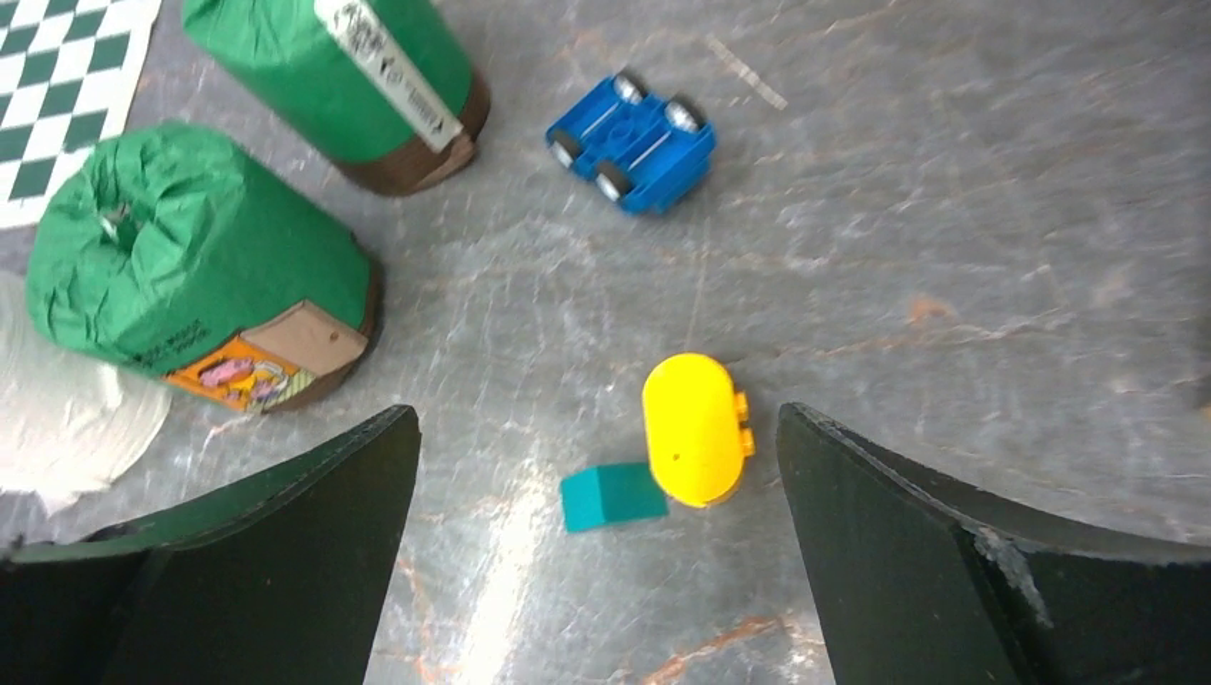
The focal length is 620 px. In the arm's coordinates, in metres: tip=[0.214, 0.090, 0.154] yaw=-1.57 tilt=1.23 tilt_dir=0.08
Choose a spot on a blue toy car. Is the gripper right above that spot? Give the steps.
Blue toy car: at (633, 139)
Spot straight below the gripper: (668, 475)
Error right in the image ≈ -0.012 m
Error up in the image ≈ 0.171 m
Image right, in the arm's axes = (cos(yaw), sin(yaw)) = (cos(-1.57), sin(-1.57)) = (0.001, -1.000)
Image up, in the arm's axes = (-sin(yaw), cos(yaw)) = (1.000, 0.001)
Move = error right × image right + error up × image up = -0.012 × (0.001, -1.000) + 0.171 × (1.000, 0.001) = (0.171, 0.012) m
Goal = tip + move = (0.214, 0.090) + (0.171, 0.012) = (0.385, 0.102) m
Distance to move = √(0.171² + 0.012²) = 0.171 m
Lined up (within 0.02 m)? 0.171 ≥ 0.02, so no
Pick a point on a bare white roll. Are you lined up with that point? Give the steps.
Bare white roll: at (82, 410)
Spot straight below the gripper: (668, 475)
Error right in the image ≈ -0.309 m
Error up in the image ≈ 0.042 m
Image right, in the arm's axes = (cos(yaw), sin(yaw)) = (cos(-1.57), sin(-1.57)) = (0.001, -1.000)
Image up, in the arm's axes = (-sin(yaw), cos(yaw)) = (1.000, 0.001)
Move = error right × image right + error up × image up = -0.309 × (0.001, -1.000) + 0.042 × (1.000, 0.001) = (0.042, 0.309) m
Goal = tip + move = (0.214, 0.090) + (0.042, 0.309) = (0.256, 0.399) m
Distance to move = √(0.042² + 0.309²) = 0.312 m
Lined up (within 0.02 m)? 0.312 ≥ 0.02, so no
